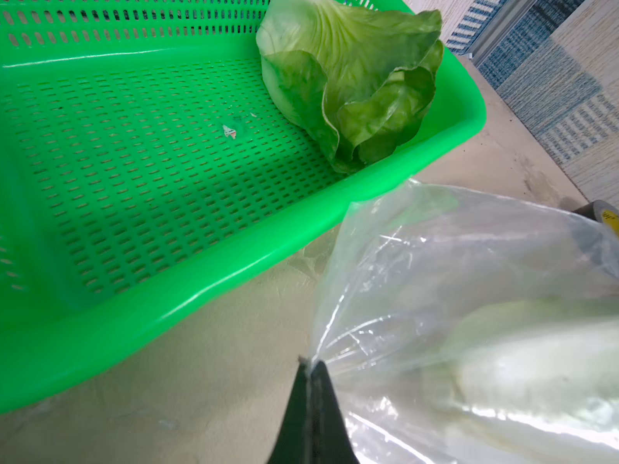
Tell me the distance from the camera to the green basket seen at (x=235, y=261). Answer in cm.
9.2 cm.
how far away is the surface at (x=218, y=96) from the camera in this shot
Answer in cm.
24.2 cm.
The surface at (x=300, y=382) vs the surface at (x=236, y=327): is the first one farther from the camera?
No.
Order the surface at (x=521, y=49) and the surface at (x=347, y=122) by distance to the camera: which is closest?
The surface at (x=347, y=122).
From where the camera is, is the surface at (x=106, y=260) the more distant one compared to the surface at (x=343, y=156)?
No.
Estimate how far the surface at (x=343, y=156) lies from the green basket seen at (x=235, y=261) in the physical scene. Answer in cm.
14.8 cm.
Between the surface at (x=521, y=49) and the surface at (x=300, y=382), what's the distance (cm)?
70.2 cm.
